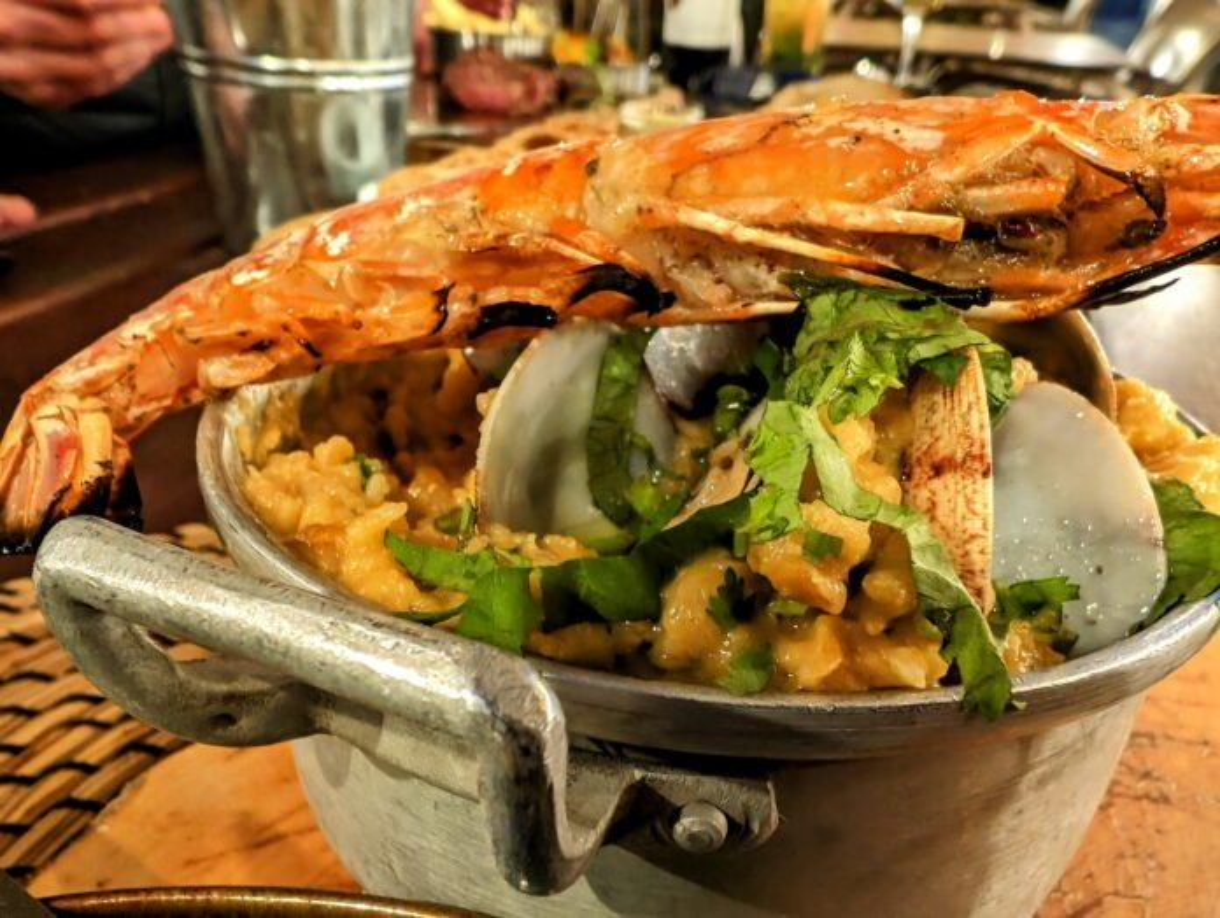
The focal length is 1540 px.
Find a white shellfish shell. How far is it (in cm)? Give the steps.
Pixel: (1075, 512)
Edges: (1029, 386), (1124, 635)
Size in pixels = √((1124 − 1029)² + (635 − 386)²) = 267 px
Real size ≈ 4.0 cm
Distance from the camera = focal length × real size / size in pixels = 1540 × 4.0 / 267 = 23.1 cm
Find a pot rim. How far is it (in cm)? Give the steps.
Pixel: (709, 703)
Edges: (225, 542), (1143, 689)
Size in pixels = √((1143 − 225)² + (689 − 542)²) = 930 px
Real size ≈ 12.2 cm
Distance from the camera = focal length × real size / size in pixels = 1540 × 12.2 / 930 = 20.2 cm
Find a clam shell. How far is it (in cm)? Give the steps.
Pixel: (554, 437)
Edges: (519, 531), (595, 323)
Size in pixels = √((595 − 519)² + (531 − 323)²) = 221 px
Real size ≈ 3.6 cm
Distance from the camera = focal length × real size / size in pixels = 1540 × 3.6 / 221 = 25.1 cm
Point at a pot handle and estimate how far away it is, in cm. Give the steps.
Pixel: (349, 692)
Edges: (34, 571), (759, 840)
Size in pixels = √((759 − 34)² + (840 − 571)²) = 773 px
Real size ≈ 8.9 cm
Distance from the camera = focal length × real size / size in pixels = 1540 × 8.9 / 773 = 17.7 cm
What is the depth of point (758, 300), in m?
0.251
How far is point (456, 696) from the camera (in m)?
0.165
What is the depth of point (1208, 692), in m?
0.335
